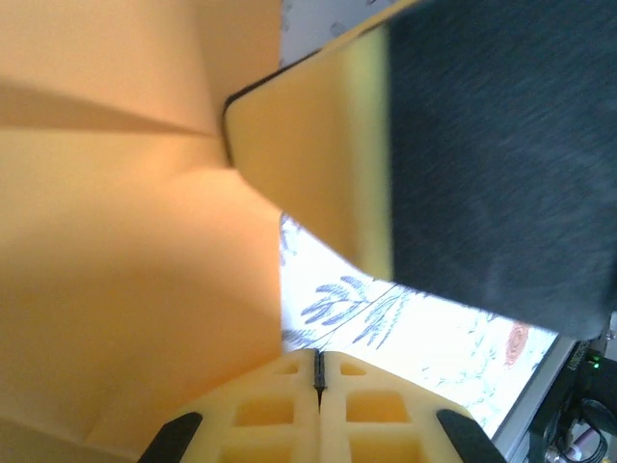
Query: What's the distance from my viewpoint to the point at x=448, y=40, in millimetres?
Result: 41 millimetres
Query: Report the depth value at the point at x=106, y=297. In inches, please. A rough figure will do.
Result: 3 inches
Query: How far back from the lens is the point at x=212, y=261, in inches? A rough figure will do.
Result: 3 inches
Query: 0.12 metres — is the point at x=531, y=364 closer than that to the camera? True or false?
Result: False
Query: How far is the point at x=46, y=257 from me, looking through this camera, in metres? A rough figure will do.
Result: 0.06 metres
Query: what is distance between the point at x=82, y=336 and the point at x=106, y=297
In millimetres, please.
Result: 8 millimetres
